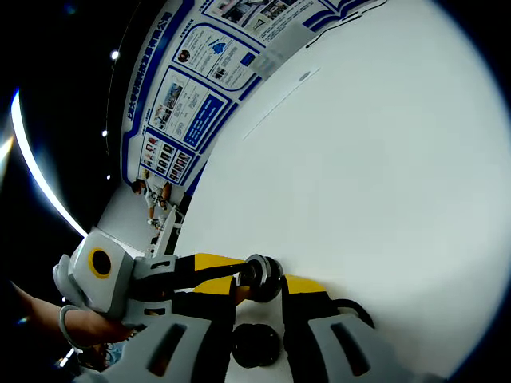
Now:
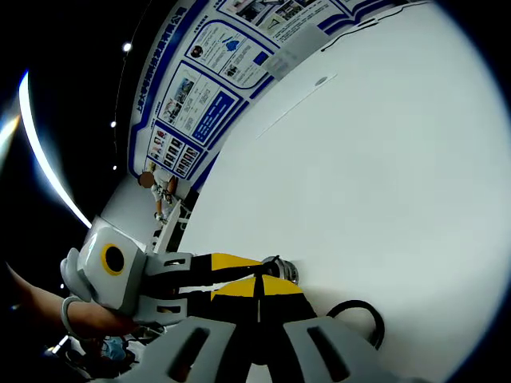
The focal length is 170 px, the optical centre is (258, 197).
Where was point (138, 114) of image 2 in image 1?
[129, 122]
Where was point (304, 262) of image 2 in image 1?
[289, 258]
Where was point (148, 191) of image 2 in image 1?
[142, 199]
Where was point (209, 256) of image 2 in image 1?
[193, 257]
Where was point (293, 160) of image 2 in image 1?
[276, 156]
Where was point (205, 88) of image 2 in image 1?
[194, 92]
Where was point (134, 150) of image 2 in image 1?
[127, 158]
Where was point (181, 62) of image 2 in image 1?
[169, 67]
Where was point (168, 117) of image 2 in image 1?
[159, 123]
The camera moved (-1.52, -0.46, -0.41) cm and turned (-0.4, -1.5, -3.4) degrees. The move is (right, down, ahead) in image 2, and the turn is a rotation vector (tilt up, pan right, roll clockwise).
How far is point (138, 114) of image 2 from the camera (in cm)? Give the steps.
Same point in image 1: (129, 122)
Lens distortion: too large to triangulate
Depth ≈ 222.7 cm
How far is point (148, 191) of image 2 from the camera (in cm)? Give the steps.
Same point in image 1: (142, 199)
Lens distortion: too large to triangulate
Depth ≈ 387.0 cm
